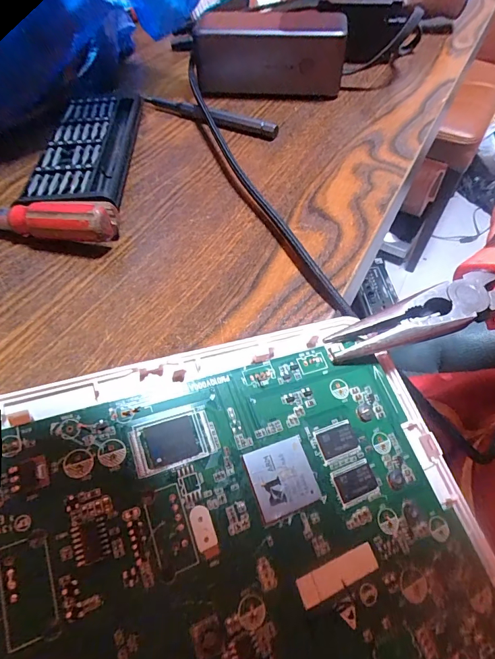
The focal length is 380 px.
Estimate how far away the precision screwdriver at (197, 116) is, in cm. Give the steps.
Edges: (142, 98), (277, 133)
Real size across the line of sight ~ 11.7 cm
Size in pixels = sqrt((277 - 142)**2 + (133 - 98)**2) = 139 px
Depth = focal length * real size / size in pixels = 380 * 11.7 / 139 = 32.0 cm
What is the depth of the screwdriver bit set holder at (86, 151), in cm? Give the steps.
Edges: (15, 202), (139, 97)
Real size across the line of sight ~ 12.2 cm
Size in pixels = sqrt((139 - 15)**2 + (202 - 97)**2) = 162 px
Depth = focal length * real size / size in pixels = 380 * 12.2 / 162 = 28.6 cm
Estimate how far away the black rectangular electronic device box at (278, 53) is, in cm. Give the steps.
Edges: (192, 50), (345, 54)
Real size across the line of sight ~ 13.9 cm
Size in pixels = sqrt((345 - 192)**2 + (54 - 50)**2) = 153 px
Depth = focal length * real size / size in pixels = 380 * 13.9 / 153 = 34.5 cm
